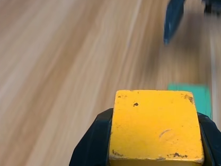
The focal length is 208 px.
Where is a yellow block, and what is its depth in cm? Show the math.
Pixel: (155, 133)
Edge pixels: (109, 139), (201, 139)
Size in pixels = 201 − 109 = 92 px
Actual size ≈ 4.1 cm
Depth = focal length × actual size / size in pixels = 208 × 4.1 / 92 = 9.3 cm
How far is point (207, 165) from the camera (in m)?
0.084
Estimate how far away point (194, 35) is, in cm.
37.3
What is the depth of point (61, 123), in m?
0.282
